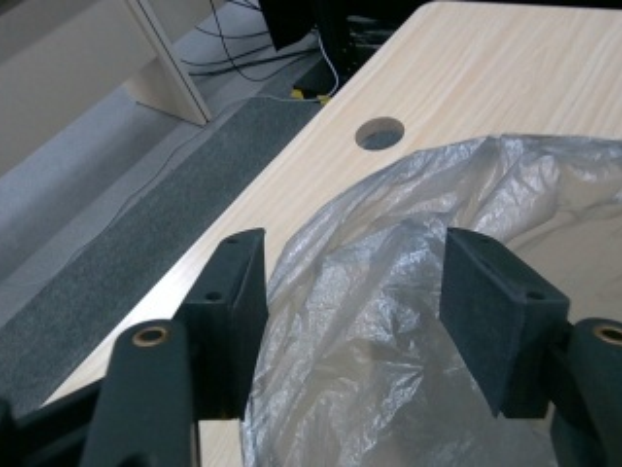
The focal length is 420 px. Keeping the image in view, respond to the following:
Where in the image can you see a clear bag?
[533, 224]

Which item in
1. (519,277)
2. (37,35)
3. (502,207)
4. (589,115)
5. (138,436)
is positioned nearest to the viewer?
(138,436)

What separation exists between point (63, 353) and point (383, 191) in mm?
1344

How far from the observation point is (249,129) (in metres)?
1.626

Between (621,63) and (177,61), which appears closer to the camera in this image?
(621,63)

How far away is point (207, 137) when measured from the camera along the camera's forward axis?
1.680 meters

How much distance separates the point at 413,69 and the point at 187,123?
1.481 meters

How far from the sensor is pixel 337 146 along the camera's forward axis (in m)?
0.428

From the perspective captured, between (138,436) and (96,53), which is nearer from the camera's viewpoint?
(138,436)

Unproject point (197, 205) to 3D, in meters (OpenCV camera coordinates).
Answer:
(-0.388, -0.097, 1.456)

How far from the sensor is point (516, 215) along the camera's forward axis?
0.470ft

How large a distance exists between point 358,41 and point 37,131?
45.44 inches

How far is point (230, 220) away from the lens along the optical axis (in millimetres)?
409

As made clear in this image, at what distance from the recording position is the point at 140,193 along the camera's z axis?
1585 millimetres

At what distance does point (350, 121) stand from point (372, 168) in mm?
77

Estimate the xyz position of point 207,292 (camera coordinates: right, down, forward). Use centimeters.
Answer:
(-1.9, 1.1, 7.7)

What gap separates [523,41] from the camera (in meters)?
0.443

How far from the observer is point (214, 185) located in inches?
58.64
